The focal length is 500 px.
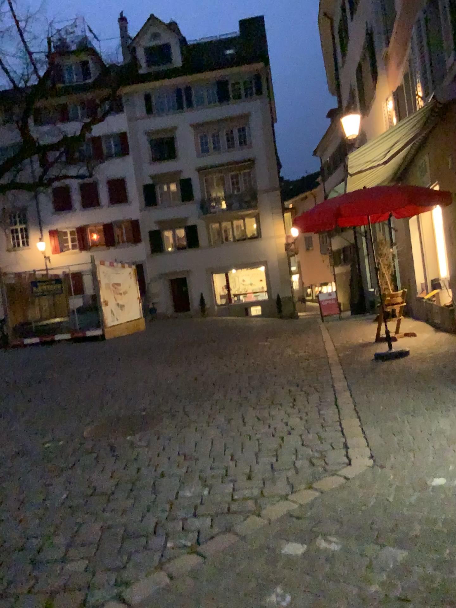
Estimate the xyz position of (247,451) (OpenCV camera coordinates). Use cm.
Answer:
(14, 111, 362)

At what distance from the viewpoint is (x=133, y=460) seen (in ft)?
12.2

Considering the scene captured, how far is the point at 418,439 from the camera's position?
3330mm

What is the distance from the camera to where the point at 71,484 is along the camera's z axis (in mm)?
3424

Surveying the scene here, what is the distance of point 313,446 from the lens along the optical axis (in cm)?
354

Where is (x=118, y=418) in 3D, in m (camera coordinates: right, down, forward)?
(-1.05, 1.17, 4.88)

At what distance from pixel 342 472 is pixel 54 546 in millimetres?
1653

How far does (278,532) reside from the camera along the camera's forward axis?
8.04ft

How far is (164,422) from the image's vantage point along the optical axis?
15.1 ft

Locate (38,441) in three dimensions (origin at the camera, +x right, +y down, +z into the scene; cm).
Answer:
(-165, 126, 439)

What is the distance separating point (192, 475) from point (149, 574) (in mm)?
1060

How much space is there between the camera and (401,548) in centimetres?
214

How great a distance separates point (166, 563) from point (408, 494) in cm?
127

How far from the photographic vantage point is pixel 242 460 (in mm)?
3451

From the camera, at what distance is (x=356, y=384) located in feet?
15.9
